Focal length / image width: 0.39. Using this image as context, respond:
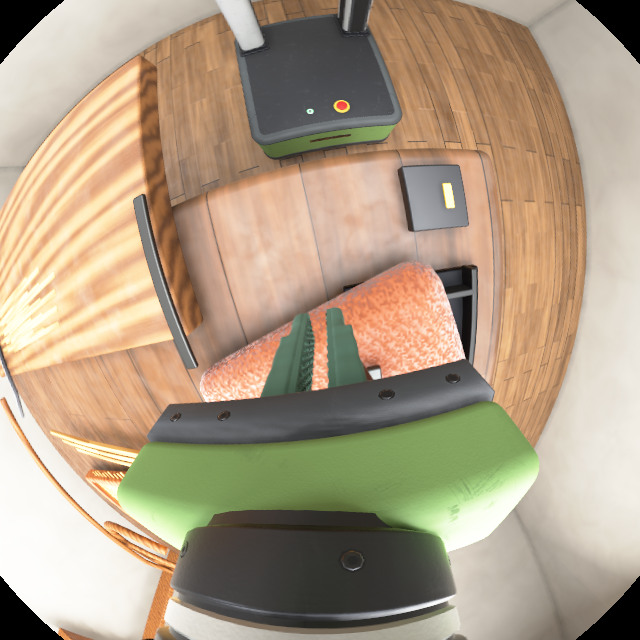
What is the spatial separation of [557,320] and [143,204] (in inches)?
76.94

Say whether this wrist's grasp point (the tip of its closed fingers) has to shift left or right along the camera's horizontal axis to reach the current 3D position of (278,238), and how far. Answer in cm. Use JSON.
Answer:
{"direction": "left", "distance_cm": 4.9}

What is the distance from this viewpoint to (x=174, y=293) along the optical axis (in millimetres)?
253

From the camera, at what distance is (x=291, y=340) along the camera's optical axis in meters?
0.14

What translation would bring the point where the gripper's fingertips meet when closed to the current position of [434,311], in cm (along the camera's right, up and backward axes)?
(11.7, 1.3, -4.9)

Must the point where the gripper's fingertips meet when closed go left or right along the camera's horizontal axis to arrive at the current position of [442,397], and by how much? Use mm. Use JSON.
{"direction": "right", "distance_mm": 33}

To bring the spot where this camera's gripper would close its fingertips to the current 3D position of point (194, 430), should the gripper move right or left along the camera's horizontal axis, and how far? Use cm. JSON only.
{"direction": "left", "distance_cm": 4.0}

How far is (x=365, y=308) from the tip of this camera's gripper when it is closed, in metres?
0.07

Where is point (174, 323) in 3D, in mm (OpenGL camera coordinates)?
(-169, -4, -253)

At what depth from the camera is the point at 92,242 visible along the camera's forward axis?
0.22 m

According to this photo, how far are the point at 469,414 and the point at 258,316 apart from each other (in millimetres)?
289

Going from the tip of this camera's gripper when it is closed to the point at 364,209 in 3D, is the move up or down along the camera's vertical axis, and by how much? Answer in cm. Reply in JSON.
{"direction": "up", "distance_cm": 13.2}

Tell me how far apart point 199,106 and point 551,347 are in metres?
2.46

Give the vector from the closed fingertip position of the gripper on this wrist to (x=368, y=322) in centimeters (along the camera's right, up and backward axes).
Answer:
(4.7, 0.2, -5.5)

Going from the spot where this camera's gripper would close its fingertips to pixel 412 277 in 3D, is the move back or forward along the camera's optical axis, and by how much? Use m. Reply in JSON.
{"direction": "forward", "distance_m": 0.046}

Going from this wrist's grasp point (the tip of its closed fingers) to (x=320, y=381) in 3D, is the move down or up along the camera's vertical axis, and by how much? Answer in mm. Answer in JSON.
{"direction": "down", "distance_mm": 63}

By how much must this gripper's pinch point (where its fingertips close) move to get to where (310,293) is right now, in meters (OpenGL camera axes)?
(-0.012, 0.036, -0.115)

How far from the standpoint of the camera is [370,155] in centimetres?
24.0

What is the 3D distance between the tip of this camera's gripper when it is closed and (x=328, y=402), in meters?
0.12

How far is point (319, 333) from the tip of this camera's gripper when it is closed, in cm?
6.4
